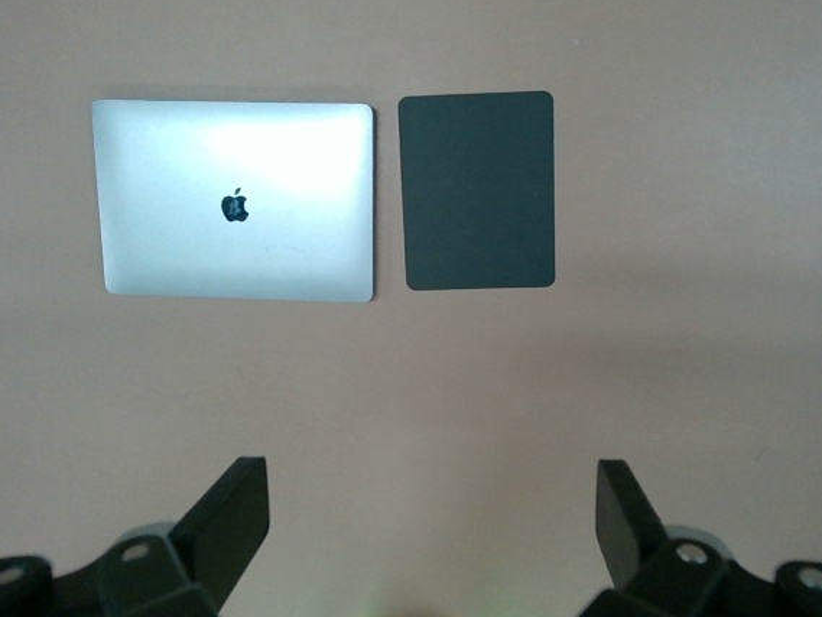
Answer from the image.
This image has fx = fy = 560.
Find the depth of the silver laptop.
About 60.7 centimeters.

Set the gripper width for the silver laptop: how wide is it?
About 21.0 centimeters.

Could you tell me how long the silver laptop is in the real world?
About 30.5 centimeters.

